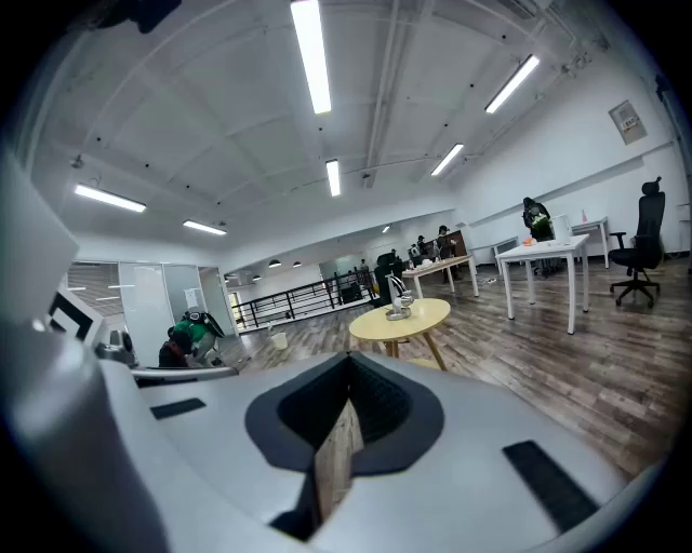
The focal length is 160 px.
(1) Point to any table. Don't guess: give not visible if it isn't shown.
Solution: column 416, row 322
